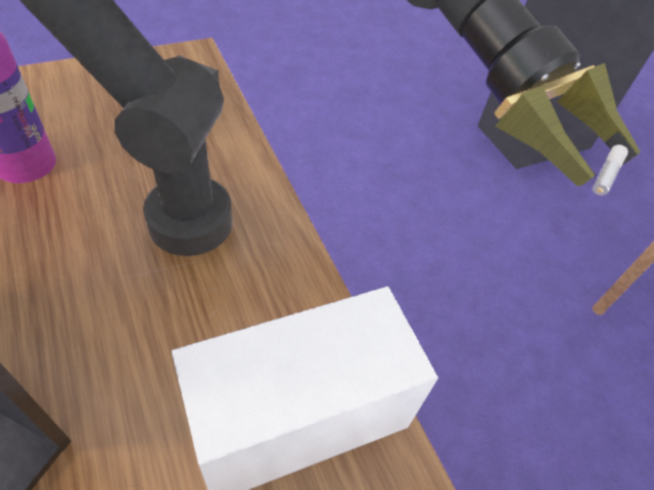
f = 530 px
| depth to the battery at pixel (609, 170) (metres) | 0.357 |
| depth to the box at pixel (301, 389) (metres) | 0.332 |
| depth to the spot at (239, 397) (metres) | 0.325 |
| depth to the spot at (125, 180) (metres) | 0.560 |
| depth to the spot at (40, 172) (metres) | 0.546 |
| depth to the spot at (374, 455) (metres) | 0.406 |
